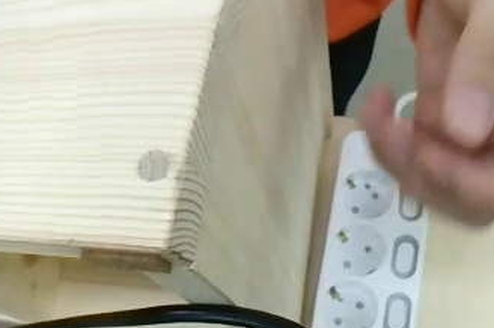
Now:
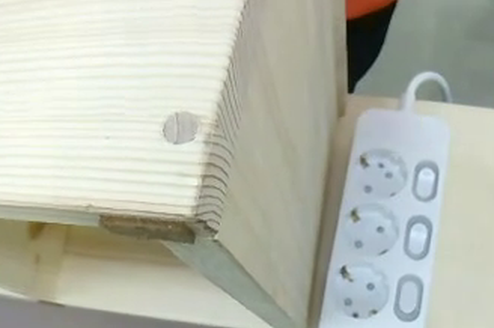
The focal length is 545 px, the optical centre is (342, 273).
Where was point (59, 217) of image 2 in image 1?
[45, 250]
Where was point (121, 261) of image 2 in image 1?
[115, 285]
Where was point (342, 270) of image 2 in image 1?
[331, 290]
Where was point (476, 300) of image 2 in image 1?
[465, 316]
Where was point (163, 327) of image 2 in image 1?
out of view
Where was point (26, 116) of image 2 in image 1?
[12, 155]
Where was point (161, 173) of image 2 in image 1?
[137, 208]
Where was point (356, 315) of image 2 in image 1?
out of view
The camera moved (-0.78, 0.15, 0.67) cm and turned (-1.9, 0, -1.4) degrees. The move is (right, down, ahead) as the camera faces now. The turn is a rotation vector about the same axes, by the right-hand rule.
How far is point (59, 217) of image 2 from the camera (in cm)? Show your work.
Same point in image 1: (45, 250)
Lens distortion: too large to triangulate
Estimated depth ≈ 11.7 cm
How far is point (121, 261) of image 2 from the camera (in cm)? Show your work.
Same point in image 1: (115, 285)
Lens distortion: too large to triangulate
Estimated depth ≈ 38.6 cm
